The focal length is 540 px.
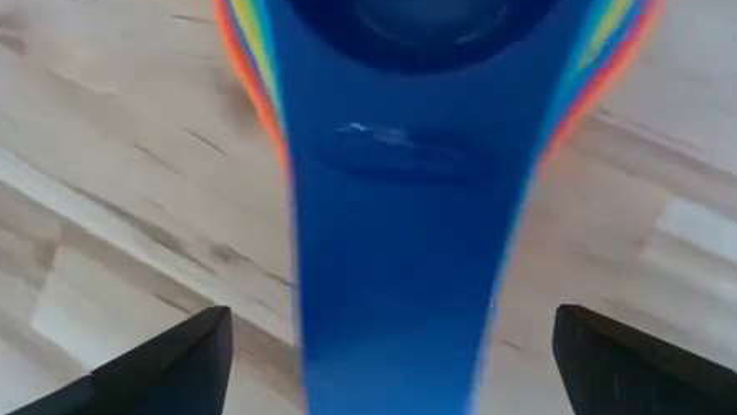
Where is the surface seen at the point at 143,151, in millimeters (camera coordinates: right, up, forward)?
(-75, 18, 176)

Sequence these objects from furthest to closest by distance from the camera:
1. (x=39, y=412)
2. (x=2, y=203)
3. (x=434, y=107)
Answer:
(x=2, y=203)
(x=434, y=107)
(x=39, y=412)

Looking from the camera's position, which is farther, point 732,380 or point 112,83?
point 112,83

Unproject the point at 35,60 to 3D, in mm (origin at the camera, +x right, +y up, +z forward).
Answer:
(-116, 51, 185)

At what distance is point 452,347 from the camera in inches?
3.61

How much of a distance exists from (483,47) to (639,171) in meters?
0.082

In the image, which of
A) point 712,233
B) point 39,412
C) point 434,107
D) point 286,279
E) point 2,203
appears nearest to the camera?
point 39,412

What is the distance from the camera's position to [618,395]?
0.086m

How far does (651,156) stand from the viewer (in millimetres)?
144

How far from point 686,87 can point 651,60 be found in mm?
11

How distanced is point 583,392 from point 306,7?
0.082 meters

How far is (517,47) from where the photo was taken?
8.2cm

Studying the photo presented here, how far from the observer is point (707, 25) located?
0.140m

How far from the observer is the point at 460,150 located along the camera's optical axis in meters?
0.085

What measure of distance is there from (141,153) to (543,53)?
0.139m

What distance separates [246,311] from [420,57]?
112 millimetres

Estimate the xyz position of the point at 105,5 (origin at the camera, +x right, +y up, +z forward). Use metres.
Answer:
(-0.087, 0.067, 0.178)

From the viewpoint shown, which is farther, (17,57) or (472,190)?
(17,57)

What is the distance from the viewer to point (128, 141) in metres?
0.178

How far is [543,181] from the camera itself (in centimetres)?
15.0

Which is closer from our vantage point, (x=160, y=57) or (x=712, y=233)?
(x=712, y=233)

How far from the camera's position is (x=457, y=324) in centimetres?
9.1
